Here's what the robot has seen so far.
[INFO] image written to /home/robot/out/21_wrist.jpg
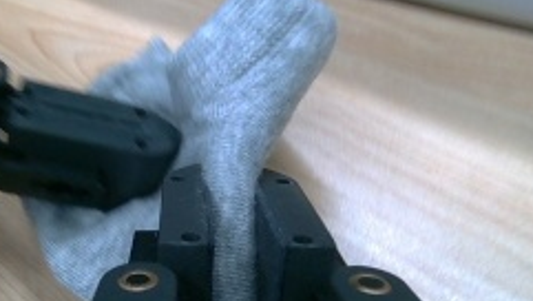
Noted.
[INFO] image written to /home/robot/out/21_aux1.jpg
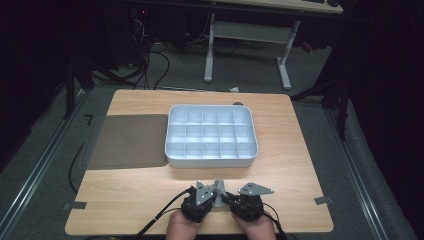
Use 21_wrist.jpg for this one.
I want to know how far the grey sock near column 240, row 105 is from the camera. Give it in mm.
92 mm.
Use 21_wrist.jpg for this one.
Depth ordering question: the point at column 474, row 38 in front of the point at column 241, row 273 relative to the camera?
No.
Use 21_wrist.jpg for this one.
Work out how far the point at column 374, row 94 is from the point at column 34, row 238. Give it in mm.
111 mm.
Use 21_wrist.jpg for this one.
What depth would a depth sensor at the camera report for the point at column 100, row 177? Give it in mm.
97 mm.
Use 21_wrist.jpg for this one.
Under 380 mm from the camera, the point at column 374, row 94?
Yes.
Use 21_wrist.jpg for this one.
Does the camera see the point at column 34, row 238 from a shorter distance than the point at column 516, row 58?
Yes.
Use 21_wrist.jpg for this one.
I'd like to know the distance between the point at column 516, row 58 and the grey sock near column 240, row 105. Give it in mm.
103 mm.
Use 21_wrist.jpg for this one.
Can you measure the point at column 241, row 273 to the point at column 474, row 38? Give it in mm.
118 mm.
